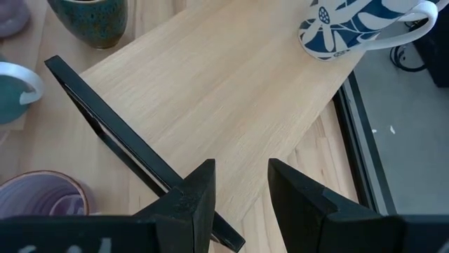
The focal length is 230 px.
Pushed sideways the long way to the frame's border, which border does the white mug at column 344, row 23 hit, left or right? left
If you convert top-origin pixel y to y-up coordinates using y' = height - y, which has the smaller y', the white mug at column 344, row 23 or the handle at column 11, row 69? the handle
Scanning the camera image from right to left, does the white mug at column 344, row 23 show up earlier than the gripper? yes
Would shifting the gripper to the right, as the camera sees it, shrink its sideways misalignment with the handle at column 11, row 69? no
